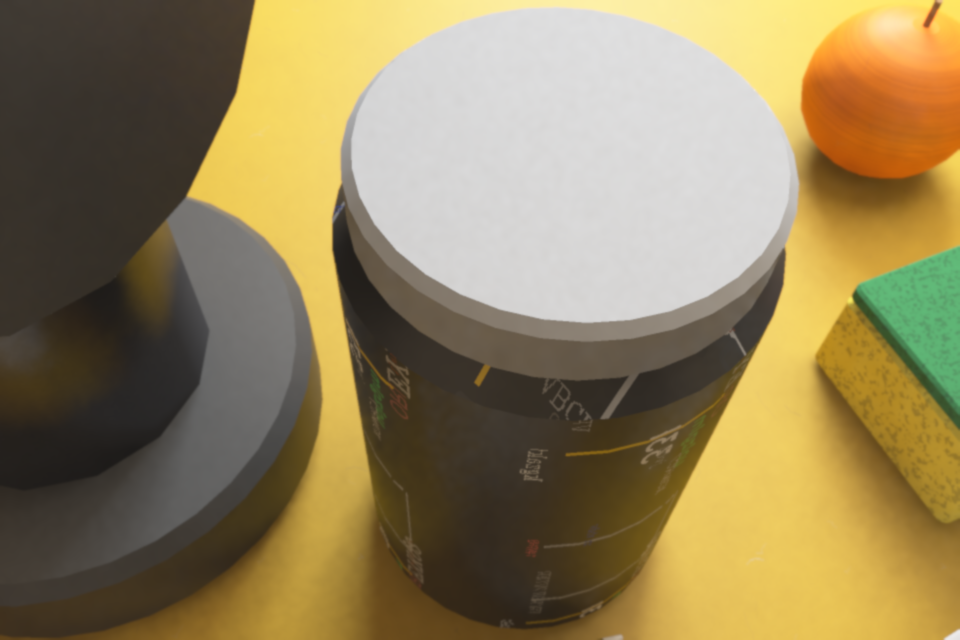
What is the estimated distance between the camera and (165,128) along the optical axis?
16.4cm

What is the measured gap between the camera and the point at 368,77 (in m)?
0.372

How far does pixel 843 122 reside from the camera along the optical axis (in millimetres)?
317

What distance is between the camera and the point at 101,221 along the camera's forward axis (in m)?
0.157

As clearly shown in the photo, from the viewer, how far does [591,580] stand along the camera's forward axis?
216mm

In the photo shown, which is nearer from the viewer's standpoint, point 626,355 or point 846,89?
point 626,355

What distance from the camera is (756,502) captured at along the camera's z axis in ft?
0.883

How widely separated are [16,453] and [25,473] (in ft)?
0.034

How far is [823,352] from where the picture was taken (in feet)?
0.955

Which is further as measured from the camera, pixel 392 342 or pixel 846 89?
pixel 846 89

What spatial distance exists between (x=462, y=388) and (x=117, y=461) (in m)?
0.127

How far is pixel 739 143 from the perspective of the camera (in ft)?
0.504

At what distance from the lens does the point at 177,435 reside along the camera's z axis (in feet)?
0.780

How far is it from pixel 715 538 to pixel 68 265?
191mm

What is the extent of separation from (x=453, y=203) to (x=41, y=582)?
147 millimetres

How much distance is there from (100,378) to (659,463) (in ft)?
0.416

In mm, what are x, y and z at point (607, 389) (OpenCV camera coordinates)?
(20, 11, 145)

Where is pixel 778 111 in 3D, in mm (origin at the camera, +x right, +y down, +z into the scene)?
(121, -85, 367)

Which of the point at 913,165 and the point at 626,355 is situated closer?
the point at 626,355

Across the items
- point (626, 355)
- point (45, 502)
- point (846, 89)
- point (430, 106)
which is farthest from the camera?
point (846, 89)

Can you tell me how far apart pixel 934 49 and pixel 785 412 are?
13.3cm

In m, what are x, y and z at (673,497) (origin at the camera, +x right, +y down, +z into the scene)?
(0.043, 0.039, 0.201)

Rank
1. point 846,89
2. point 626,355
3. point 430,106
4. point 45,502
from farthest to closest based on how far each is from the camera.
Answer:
point 846,89, point 45,502, point 430,106, point 626,355
